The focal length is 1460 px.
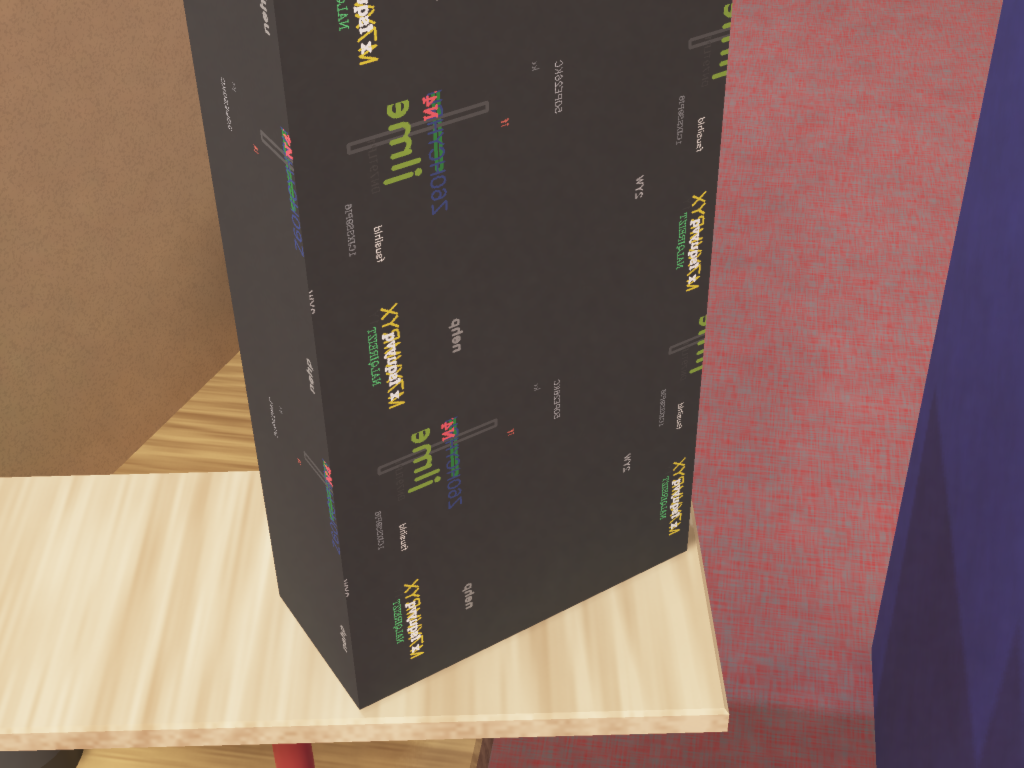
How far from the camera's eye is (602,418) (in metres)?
0.320

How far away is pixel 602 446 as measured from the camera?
1.067ft

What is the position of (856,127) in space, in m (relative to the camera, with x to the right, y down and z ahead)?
(0.561, -0.418, 2.384)

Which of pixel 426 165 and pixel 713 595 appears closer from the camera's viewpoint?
pixel 426 165

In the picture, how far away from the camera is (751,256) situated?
2.089m

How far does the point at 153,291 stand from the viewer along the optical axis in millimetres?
634

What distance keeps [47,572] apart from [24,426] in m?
0.230

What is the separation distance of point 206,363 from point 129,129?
13.5 cm

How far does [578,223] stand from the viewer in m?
0.285

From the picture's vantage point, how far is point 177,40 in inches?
23.75

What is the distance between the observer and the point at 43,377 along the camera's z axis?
1.907ft

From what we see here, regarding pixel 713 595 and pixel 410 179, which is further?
pixel 713 595

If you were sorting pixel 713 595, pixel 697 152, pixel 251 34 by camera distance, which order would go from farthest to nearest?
pixel 713 595, pixel 697 152, pixel 251 34

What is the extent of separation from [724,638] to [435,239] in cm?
131.0

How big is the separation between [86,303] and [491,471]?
33.5cm

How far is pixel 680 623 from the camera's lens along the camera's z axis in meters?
0.347

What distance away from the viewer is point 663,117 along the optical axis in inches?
11.11

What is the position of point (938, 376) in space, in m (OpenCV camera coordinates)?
(0.356, -0.006, 1.222)

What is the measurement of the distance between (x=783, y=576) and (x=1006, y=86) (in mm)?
703

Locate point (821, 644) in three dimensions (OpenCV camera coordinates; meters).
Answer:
(0.320, 0.270, 1.514)

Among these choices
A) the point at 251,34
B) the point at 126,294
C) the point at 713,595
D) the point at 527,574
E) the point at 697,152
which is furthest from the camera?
the point at 713,595

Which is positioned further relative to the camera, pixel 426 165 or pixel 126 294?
pixel 126 294

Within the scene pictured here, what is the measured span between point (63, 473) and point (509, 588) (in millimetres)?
332
